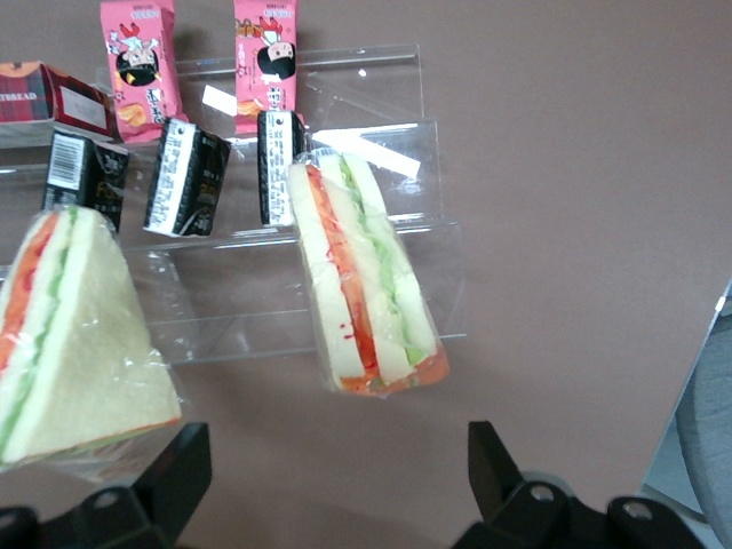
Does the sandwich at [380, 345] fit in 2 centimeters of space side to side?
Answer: No
